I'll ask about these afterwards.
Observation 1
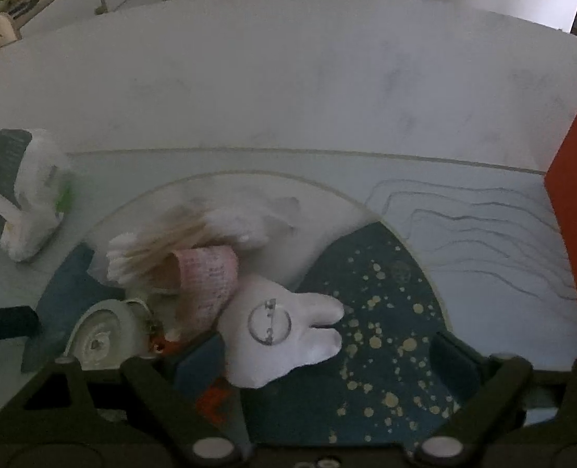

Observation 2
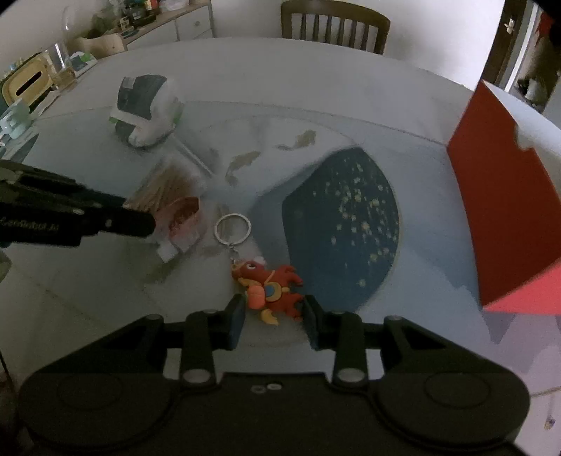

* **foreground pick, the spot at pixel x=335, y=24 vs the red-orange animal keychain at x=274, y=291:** red-orange animal keychain at x=274, y=291
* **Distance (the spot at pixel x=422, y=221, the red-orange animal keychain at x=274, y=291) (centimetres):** 15
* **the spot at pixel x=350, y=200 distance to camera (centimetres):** 22
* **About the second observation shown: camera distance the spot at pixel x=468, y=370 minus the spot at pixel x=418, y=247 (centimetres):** -14
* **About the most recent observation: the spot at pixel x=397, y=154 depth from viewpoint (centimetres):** 25
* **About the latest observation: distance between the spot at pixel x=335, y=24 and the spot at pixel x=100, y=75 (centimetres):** 97
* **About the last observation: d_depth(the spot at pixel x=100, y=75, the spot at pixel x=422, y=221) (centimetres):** 23
